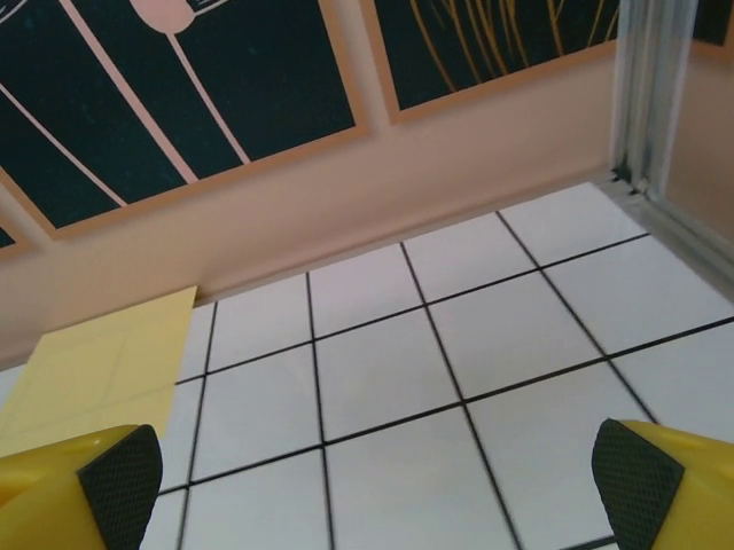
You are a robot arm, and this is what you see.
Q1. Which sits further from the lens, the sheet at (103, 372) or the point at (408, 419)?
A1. The sheet at (103, 372).

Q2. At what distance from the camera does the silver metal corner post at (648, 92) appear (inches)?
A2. 16.5 in.

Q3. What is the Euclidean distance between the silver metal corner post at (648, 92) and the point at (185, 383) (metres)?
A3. 0.499 m.

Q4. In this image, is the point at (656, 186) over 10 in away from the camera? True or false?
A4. True.

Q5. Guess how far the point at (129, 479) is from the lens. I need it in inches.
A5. 3.3 in.

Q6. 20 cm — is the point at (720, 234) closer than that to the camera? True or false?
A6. False.

